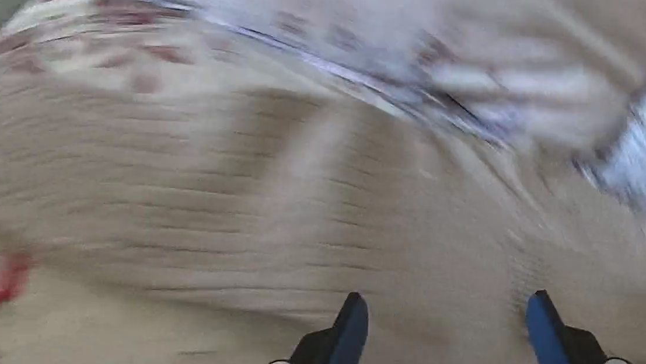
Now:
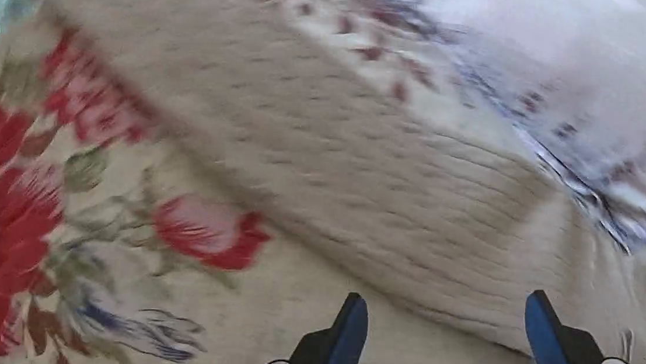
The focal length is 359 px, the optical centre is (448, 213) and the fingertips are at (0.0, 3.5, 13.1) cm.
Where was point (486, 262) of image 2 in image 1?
[231, 216]
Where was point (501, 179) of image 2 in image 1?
[246, 120]
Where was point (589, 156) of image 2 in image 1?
[384, 53]
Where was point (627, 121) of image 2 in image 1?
out of view
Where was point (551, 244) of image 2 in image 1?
[327, 168]
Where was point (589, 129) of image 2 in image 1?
[363, 23]
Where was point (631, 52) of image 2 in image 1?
out of view
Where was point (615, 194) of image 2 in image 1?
[445, 84]
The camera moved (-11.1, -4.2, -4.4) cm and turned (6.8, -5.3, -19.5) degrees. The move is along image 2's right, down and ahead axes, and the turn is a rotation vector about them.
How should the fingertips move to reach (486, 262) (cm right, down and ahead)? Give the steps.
Match in image 1: (231, 216)
Lens distortion: too large to triangulate
Estimated depth ≈ 20.7 cm
Right of the camera = (x - centre x) × depth / focal length = (486 - 448) × 20.7 / 359 = 2.2 cm
Down from the camera = (y - centre y) × depth / focal length = (262 - 213) × 20.7 / 359 = 2.8 cm
Offset = (right, down, depth) - fingertips = (2.2, 2.8, 20.7) - (0.0, 3.5, 13.1) = (2.2, -0.7, 7.6) cm
Would closing now pinch that exact spot? no
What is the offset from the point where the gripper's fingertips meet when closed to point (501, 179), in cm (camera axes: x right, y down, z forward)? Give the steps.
Match in image 1: (246, 120)
Lens distortion: too large to triangulate
Estimated depth ≈ 22.7 cm
Right of the camera = (x - centre x) × depth / focal length = (501 - 448) × 22.7 / 359 = 3.4 cm
Down from the camera = (y - centre y) × depth / focal length = (179 - 213) × 22.7 / 359 = -2.1 cm
Offset = (right, down, depth) - fingertips = (3.4, -2.1, 22.7) - (0.0, 3.5, 13.1) = (3.4, -5.6, 9.6) cm
Would closing now pinch that exact spot? no
